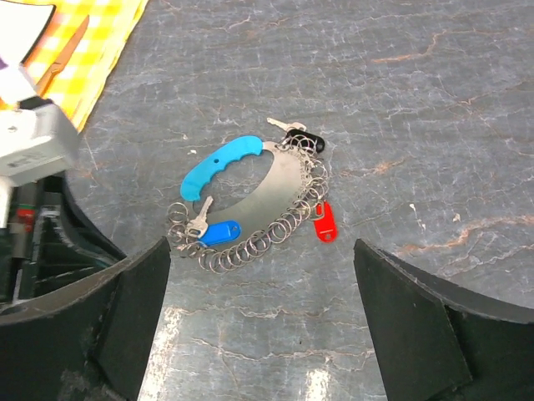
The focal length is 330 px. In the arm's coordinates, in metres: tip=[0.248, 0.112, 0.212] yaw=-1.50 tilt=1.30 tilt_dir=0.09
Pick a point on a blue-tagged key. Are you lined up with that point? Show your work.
Blue-tagged key: at (225, 231)
Where the gripper would land if lowered straight down: (278, 304)
Gap right in the image ≈ -0.055 m
Gap up in the image ≈ 0.076 m
Image right, in the arm's axes = (cos(yaw), sin(yaw)) = (cos(-1.50), sin(-1.50)) = (0.071, -0.997)
Image up, in the arm's axes = (-sin(yaw), cos(yaw)) = (0.997, 0.071)
Move = gap right × image right + gap up × image up = -0.055 × (0.071, -0.997) + 0.076 × (0.997, 0.071) = (0.072, 0.060) m
Target = tip + move = (0.248, 0.112) + (0.072, 0.060) = (0.320, 0.172) m
Distance to move = √(0.072² + 0.060²) = 0.094 m
Lined up (within 0.02 m)? 0.094 ≥ 0.02, so no
